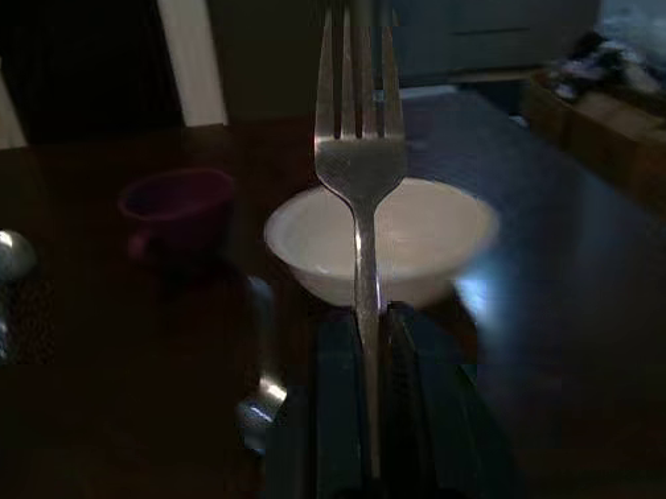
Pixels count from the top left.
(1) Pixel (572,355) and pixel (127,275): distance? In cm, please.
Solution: 34.4 cm
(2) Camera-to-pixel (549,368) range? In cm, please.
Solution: 31.0 cm
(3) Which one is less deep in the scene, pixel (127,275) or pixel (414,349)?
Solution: Pixel (414,349)
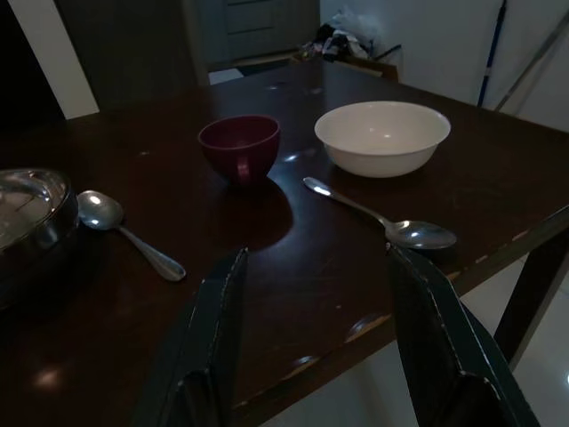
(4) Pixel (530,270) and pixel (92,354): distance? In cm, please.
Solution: 56.5 cm
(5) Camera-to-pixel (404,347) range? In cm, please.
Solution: 9.2 cm
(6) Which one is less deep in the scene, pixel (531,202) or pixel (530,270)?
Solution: Pixel (531,202)
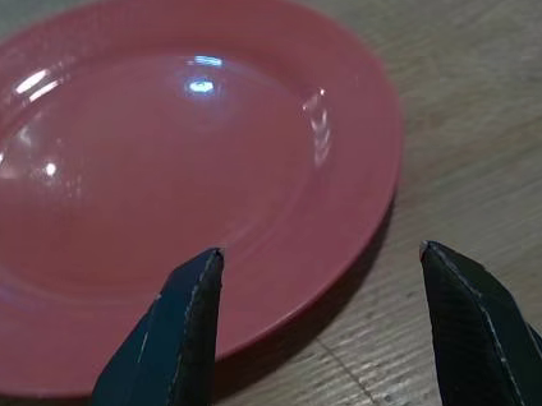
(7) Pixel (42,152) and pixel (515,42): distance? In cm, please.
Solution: 21.3 cm
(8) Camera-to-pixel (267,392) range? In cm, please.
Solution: 15.1 cm
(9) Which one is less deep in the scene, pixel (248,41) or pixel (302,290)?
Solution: Pixel (302,290)
